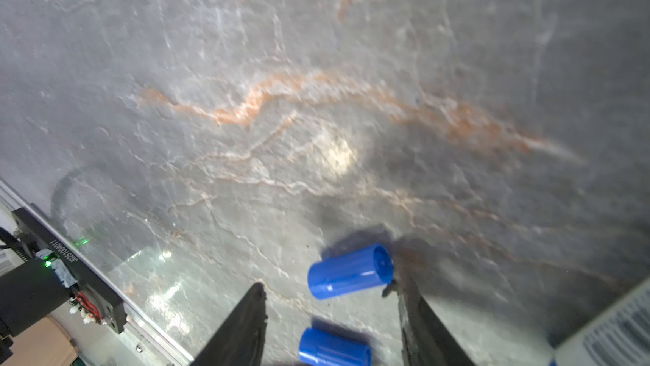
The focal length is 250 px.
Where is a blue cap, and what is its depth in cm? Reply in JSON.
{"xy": [351, 272], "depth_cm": 9.6}
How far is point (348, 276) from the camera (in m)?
0.097
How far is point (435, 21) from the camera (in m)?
0.065
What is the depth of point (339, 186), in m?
0.096
